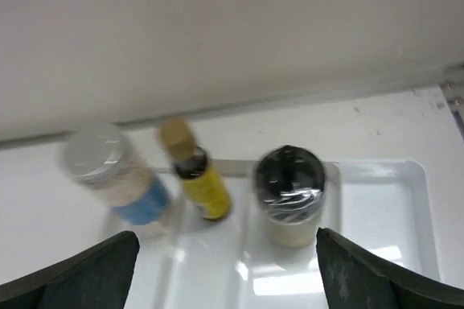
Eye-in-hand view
How wide does the hand have to open to take the gold-capped bottle at pixel <202, 183>?
=> Around 0.032 metres.
Estimate how far from the lens the gold-capped bottle at pixel <202, 183> is.
=> Around 0.297 metres.
Distance of the gold-capped bottle at pixel <202, 183> relative to the white divided tray at pixel <225, 307>?
=> Around 0.135 metres.
